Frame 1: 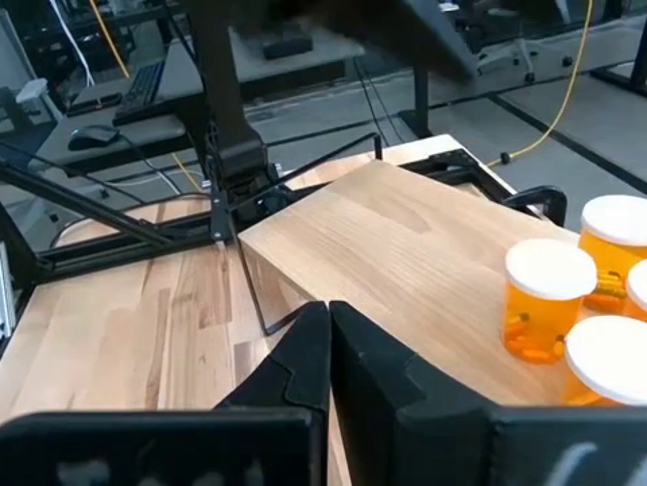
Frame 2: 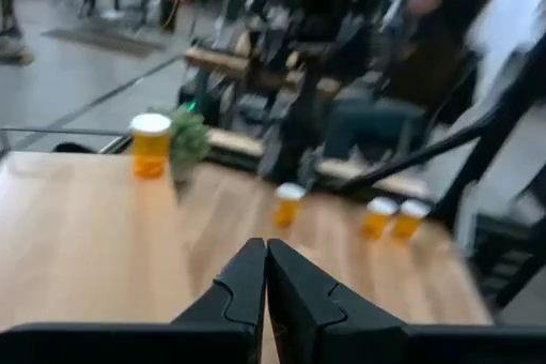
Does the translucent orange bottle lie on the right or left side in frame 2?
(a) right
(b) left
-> b
